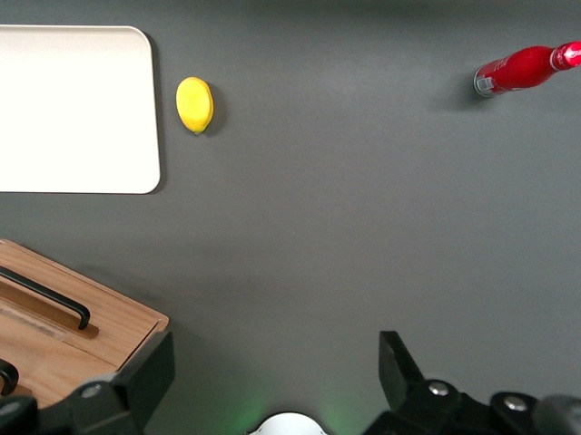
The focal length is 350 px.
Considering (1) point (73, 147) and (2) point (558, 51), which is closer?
(2) point (558, 51)

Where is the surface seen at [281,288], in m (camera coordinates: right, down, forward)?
(-0.024, 0.133, 0.654)

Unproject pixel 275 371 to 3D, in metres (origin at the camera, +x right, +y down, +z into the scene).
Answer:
(-0.039, 0.306, 0.693)

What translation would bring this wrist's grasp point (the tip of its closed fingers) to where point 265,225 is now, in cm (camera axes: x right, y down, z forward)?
(-4.3, -4.0, 47.2)

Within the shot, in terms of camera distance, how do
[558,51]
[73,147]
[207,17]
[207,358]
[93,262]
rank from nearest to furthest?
[558,51], [207,17], [73,147], [93,262], [207,358]

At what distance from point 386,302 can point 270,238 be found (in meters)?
0.250

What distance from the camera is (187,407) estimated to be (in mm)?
714

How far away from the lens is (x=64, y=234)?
0.635 metres

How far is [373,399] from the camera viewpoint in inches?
27.76

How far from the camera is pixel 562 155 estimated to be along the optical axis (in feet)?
1.951

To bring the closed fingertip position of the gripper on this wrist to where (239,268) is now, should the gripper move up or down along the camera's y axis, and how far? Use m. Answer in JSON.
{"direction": "down", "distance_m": 0.041}

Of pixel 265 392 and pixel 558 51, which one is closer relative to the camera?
pixel 558 51

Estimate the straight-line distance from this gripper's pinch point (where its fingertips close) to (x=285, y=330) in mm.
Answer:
543

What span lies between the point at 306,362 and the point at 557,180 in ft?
1.858

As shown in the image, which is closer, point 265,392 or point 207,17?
point 207,17

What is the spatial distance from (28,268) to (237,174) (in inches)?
15.52

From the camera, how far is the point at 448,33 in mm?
555

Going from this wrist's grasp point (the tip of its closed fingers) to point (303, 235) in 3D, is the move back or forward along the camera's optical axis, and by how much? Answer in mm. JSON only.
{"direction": "forward", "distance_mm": 475}

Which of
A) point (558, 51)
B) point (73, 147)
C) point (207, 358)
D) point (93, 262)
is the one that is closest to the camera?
point (558, 51)

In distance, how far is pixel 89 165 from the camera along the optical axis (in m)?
0.606

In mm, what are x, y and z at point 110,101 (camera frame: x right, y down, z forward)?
(-310, -195, 582)

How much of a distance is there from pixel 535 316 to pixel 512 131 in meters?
0.355

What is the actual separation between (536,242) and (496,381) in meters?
0.294

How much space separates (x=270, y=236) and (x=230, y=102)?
0.786 feet

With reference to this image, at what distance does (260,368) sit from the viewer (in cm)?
69.2

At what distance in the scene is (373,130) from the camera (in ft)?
1.933

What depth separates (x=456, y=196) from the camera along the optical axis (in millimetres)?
612
